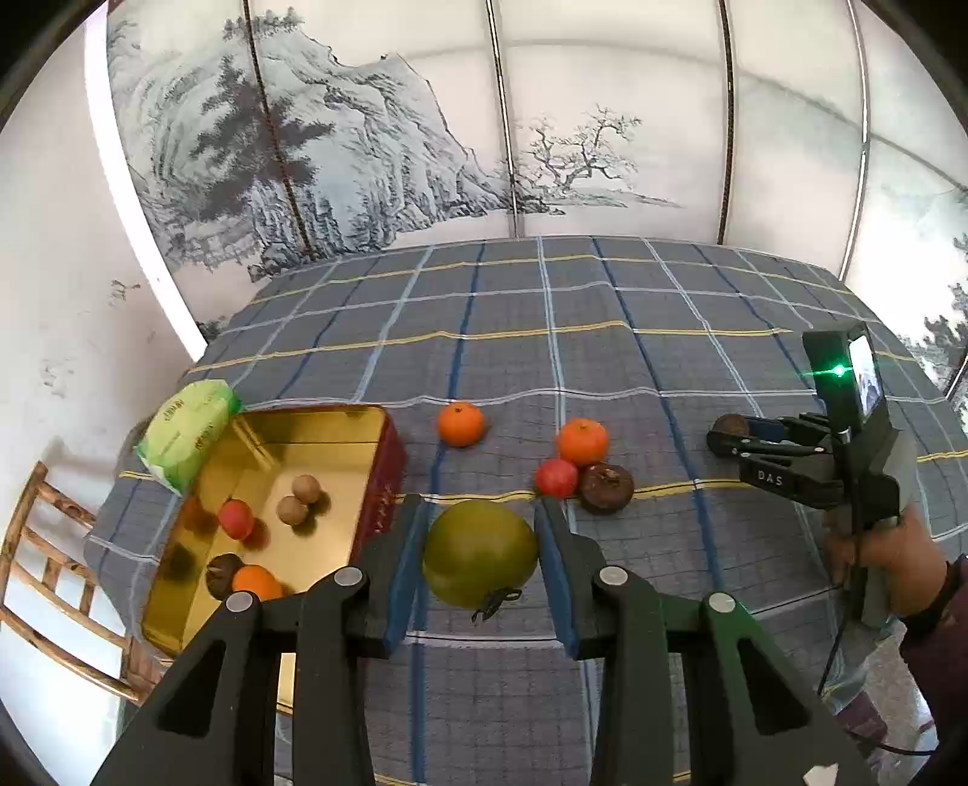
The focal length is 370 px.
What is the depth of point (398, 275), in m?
0.59
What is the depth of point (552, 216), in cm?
73.2
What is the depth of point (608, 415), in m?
0.32
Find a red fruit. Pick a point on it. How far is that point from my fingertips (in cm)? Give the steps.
Where the fingertips would meet: at (480, 507), depth ~ 13.1 cm
Red fruit: at (556, 479), depth ~ 25.2 cm
Ahead = object depth - fingertip depth = 25.2 - 13.1 = 12.1 cm
Right of the fingertips ~ 5.2 cm
Down from the fingertips ~ 1.3 cm
Distance = sqrt(ahead**2 + right**2 + down**2) = sqrt(12.1**2 + 5.2**2 + 1.3**2) = 13.2 cm
